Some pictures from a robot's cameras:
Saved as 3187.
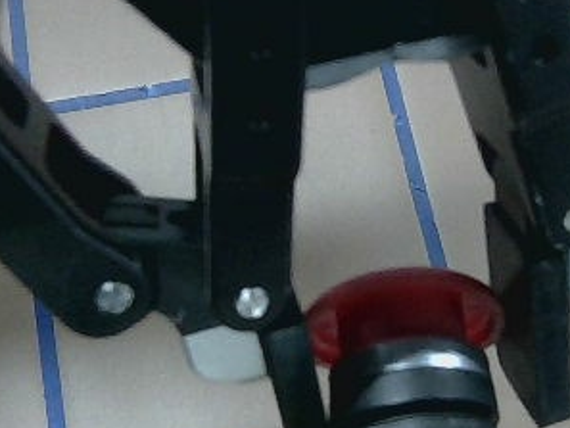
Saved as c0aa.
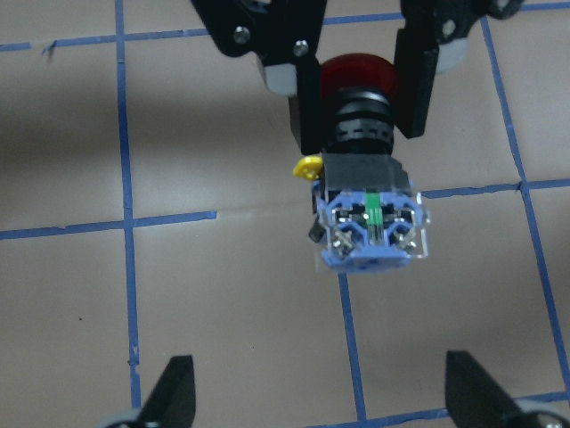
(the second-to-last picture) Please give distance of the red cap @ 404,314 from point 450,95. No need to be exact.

432 mm

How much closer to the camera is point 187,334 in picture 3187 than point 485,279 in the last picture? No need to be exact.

320 mm

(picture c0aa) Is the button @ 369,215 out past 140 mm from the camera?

yep

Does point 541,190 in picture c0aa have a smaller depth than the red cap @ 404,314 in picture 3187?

nope

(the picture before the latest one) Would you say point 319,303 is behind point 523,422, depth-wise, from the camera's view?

nope

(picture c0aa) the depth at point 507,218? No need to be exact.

495 mm

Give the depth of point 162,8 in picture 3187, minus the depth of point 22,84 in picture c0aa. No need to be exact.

-374 mm

